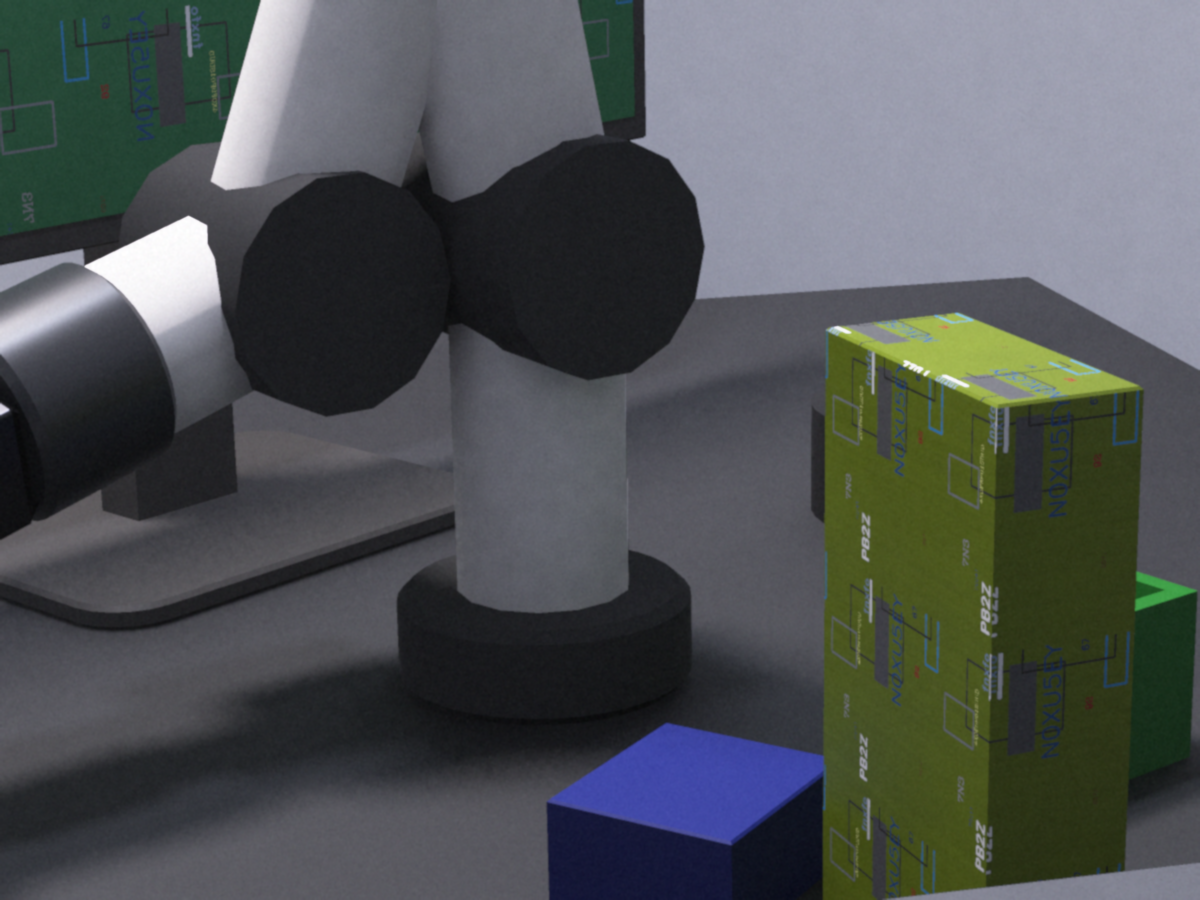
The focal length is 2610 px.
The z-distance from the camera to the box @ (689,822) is 742 mm.
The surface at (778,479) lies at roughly 1189 mm from the camera.
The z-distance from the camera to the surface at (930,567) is 669 mm.
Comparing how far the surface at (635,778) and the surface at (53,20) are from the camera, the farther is the surface at (53,20).
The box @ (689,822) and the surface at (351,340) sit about 215 mm from each other.
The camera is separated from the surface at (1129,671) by 662 mm.
